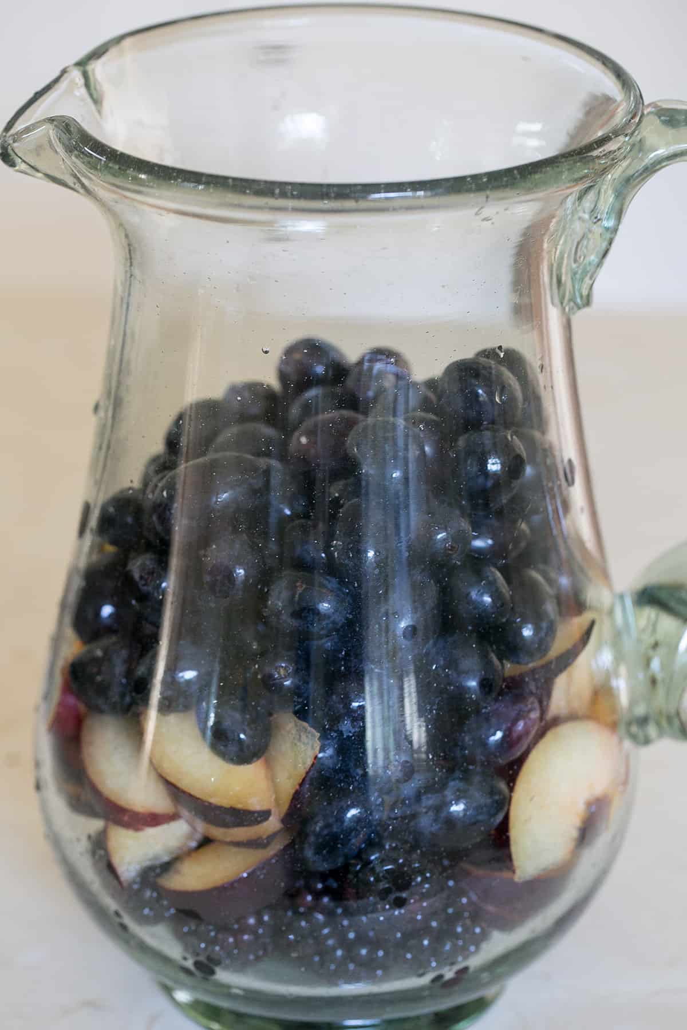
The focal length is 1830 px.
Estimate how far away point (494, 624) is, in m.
0.398
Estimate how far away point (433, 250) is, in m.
0.391
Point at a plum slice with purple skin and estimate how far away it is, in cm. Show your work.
Position in the image: (552, 661)
Opposite edges: (505, 693), (592, 619)
Size in pixels = sqrt((592 - 505)^2 + (693 - 619)^2) = 114 px
Physical size ≈ 2.6 cm
Distance = focal length * physical size / size in pixels = 1830 * 2.6 / 114 = 41.7 cm
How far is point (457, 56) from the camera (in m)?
0.529
